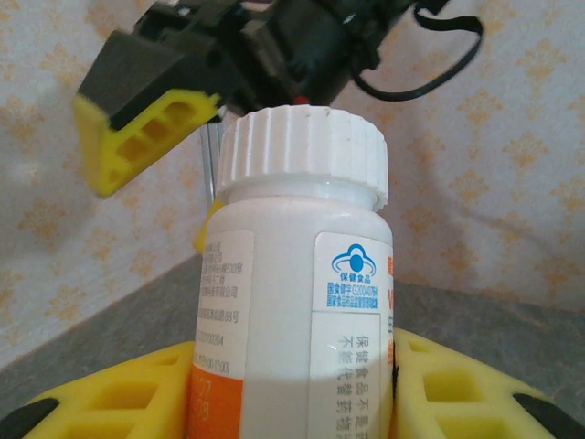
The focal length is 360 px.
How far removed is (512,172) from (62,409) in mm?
631

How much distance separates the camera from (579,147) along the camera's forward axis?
0.507m

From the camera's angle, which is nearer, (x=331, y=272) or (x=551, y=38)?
(x=331, y=272)

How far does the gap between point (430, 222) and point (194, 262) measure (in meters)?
0.447

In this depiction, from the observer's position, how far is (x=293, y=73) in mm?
154

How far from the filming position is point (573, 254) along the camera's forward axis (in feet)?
1.796

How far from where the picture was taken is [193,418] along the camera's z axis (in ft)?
0.222

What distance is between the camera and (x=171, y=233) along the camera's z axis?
68.0cm

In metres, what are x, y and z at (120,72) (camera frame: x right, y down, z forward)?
(-0.062, -0.055, 0.133)

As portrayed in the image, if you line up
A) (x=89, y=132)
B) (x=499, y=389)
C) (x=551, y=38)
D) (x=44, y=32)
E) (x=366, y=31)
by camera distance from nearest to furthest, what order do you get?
(x=499, y=389)
(x=89, y=132)
(x=366, y=31)
(x=44, y=32)
(x=551, y=38)

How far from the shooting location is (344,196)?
7.3 centimetres

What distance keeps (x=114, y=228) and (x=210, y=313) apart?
558 mm

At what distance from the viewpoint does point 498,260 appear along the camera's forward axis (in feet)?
1.947

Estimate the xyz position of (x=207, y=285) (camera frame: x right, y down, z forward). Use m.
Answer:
(-0.016, 0.013, 0.073)

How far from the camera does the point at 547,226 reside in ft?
1.807

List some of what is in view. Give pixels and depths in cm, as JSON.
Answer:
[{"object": "capped white pill bottle", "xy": [292, 302], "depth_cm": 6.3}]

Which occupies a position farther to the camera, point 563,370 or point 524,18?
point 524,18
